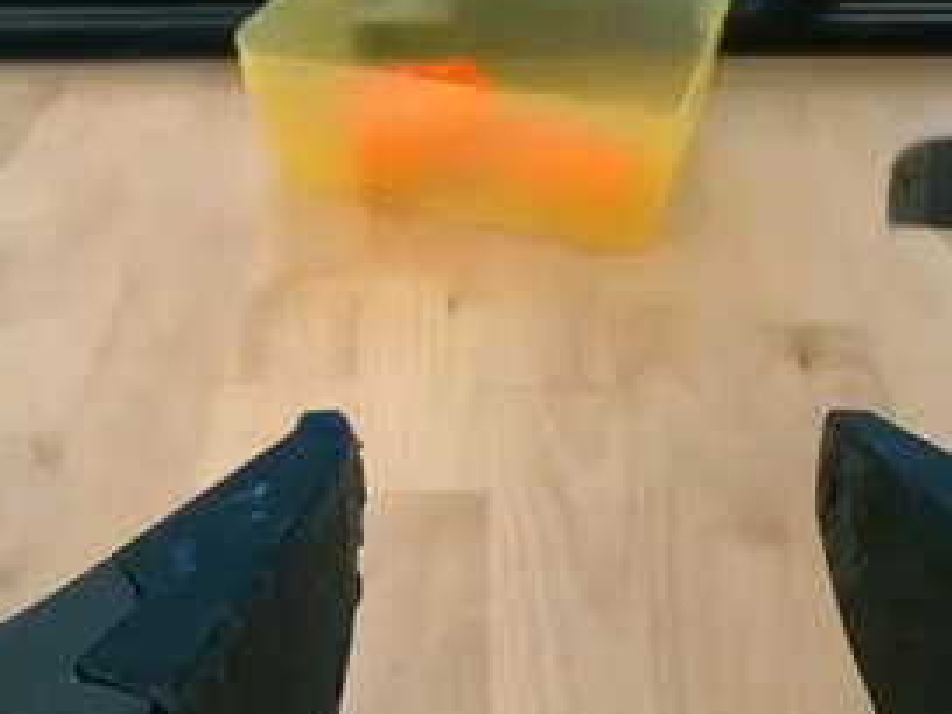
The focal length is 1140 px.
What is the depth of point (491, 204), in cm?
45.8
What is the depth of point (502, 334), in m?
0.416
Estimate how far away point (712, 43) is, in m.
0.449
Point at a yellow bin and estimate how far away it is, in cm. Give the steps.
Location: (411, 131)
Edges: (243, 30), (693, 122)
Size in pixels = √((693 − 243)² + (122 − 30)²) = 459 px
Physical size ≈ 18.7 cm
Distance from the camera = focal length × physical size ÷ size in pixels = 1140 × 18.7 ÷ 459 = 46.4 cm
